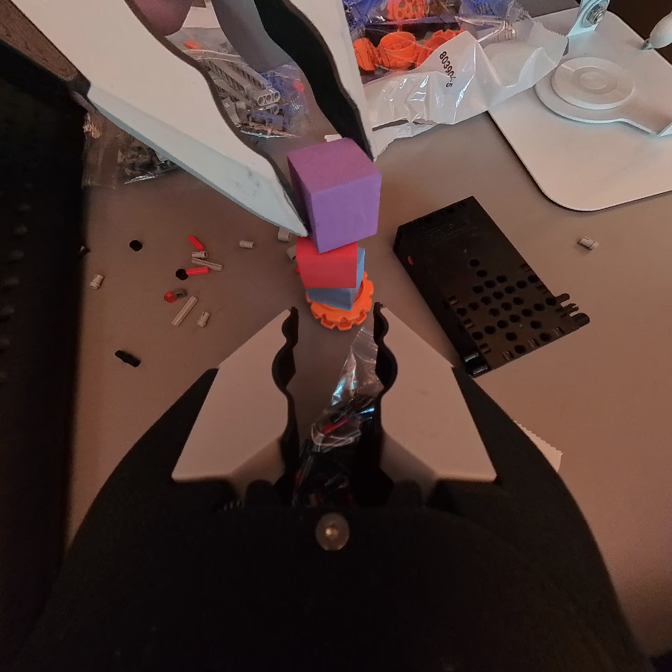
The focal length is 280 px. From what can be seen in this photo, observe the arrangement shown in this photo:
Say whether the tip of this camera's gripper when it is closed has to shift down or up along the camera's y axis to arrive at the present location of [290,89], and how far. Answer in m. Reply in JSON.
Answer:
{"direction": "up", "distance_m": 0.205}

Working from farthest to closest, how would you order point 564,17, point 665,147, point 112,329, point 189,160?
point 564,17 → point 665,147 → point 112,329 → point 189,160

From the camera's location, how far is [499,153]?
0.755ft

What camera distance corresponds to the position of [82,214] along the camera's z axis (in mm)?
231

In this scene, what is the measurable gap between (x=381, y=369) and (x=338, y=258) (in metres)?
0.046

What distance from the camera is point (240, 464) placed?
0.064 metres

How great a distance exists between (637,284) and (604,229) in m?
0.046

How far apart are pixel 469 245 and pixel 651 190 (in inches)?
6.28

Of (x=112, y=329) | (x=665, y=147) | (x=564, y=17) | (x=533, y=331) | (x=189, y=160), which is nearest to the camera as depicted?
(x=189, y=160)

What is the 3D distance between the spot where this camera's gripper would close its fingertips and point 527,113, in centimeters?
25.2

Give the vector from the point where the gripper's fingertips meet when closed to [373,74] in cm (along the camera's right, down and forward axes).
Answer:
(3.4, -22.4, 10.5)

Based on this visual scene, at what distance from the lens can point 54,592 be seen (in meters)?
0.046

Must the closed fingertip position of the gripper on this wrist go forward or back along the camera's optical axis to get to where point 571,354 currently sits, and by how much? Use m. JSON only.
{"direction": "forward", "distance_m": 0.021}

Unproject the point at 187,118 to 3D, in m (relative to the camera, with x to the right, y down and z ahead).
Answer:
(-0.039, -0.057, 0.073)

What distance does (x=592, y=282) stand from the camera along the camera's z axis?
0.189 metres

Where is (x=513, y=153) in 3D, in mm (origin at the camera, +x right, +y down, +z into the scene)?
(144, -148, 229)

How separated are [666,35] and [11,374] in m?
0.471

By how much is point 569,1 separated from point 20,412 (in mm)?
586

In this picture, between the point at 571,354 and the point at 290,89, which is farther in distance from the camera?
the point at 290,89

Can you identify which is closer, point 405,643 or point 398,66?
point 405,643

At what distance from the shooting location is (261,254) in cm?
21.0

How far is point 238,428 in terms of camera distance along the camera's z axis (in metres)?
0.072

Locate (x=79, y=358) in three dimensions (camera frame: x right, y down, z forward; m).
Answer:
(-0.173, 0.015, 0.190)

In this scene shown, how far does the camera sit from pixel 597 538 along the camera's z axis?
142 mm

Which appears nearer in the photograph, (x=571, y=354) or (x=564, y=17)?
(x=571, y=354)

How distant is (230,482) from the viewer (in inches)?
2.44

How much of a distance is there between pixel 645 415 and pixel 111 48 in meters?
0.270
